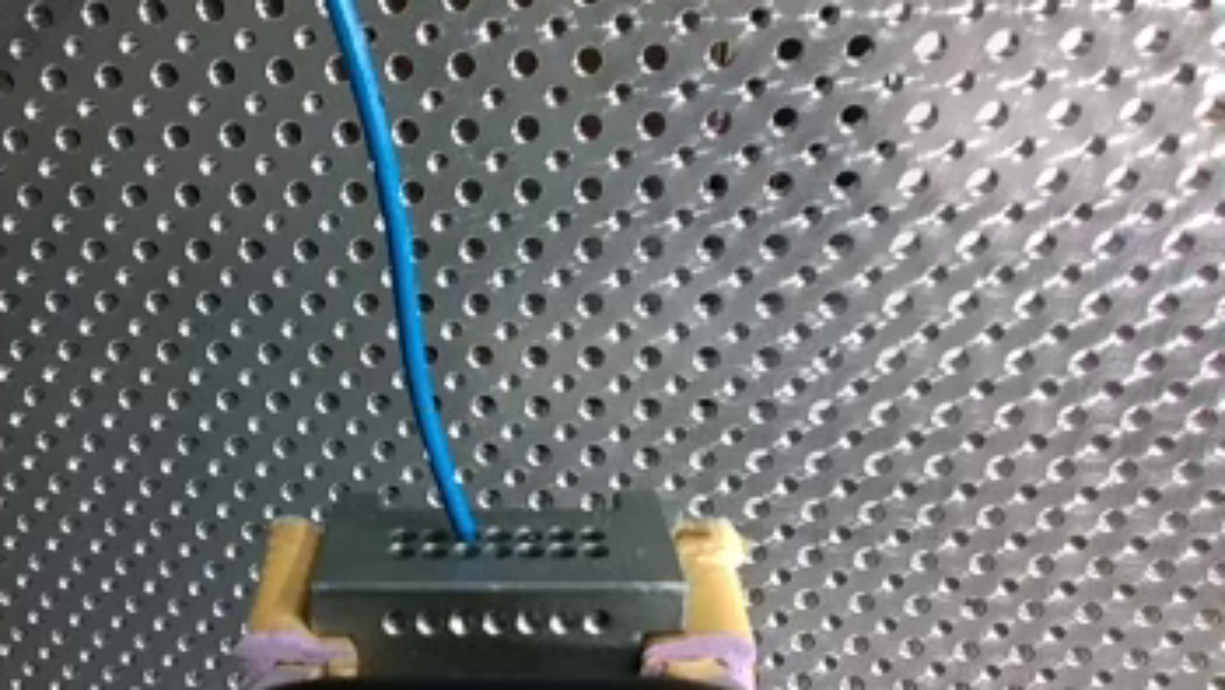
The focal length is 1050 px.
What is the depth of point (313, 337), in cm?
38.6
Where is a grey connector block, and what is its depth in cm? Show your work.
Location: (537, 600)
Edge pixels: (313, 584), (684, 584)
Apparent size = 684 - 313 = 371 px
Real size ≈ 4.0 cm
Distance = focal length × real size / apparent size = 1050 × 4.0 / 371 = 11.3 cm
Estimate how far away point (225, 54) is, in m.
0.344
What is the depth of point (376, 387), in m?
0.391
